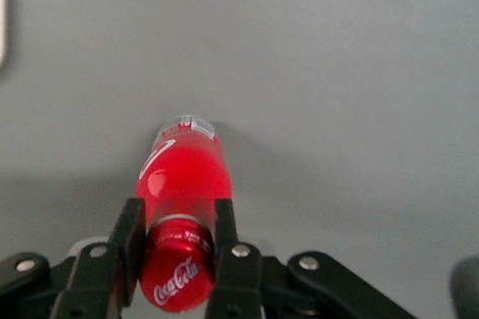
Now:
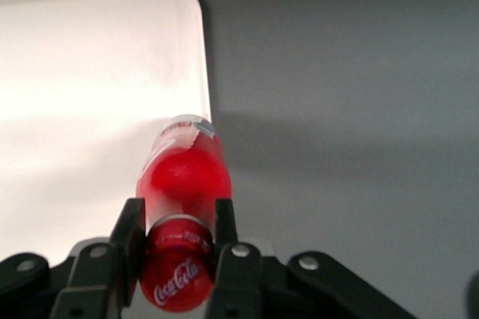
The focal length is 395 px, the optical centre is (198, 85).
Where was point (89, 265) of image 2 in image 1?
on the gripper
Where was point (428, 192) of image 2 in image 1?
[226, 30]
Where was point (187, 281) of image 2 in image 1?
moved
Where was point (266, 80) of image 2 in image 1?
out of view
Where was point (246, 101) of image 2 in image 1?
out of view
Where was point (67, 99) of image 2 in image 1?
out of view
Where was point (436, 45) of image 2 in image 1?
out of view
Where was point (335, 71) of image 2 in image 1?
out of view
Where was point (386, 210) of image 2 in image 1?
[180, 45]
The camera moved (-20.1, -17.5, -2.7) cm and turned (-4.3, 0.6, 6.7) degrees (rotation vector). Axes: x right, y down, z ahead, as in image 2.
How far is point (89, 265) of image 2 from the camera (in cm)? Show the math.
Same point in image 1: it moves with the camera, so can't triangulate
Estimated depth ~ 10.4 cm
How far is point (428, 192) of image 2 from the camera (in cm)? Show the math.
Same point in image 1: (226, 30)
Lens distortion: small
Corrected for the turn = (226, 30) rotated by (4.3, -0.6, -6.7) degrees = (214, -3)
Disparity in x = 214 - 428 = -214 px
Pixels from centre = 214 - 198 = 16 px
Depth = (focal length * move right - pixels from centre * move ahead) / disparity = (395 * (-20.1) - 16 * (-2.7)) / (-214) = (-7939.5 - (-43.2)) / (-214) = -7896.3 / (-214) = 36.9 cm
